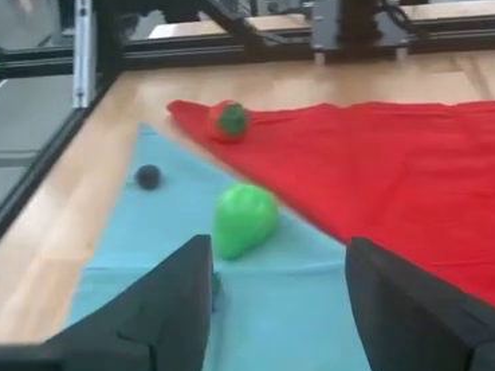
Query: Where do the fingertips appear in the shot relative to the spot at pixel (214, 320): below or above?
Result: above
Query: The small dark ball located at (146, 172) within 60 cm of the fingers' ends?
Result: yes
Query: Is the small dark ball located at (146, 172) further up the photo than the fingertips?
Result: yes
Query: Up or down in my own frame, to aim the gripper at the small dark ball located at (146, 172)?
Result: down
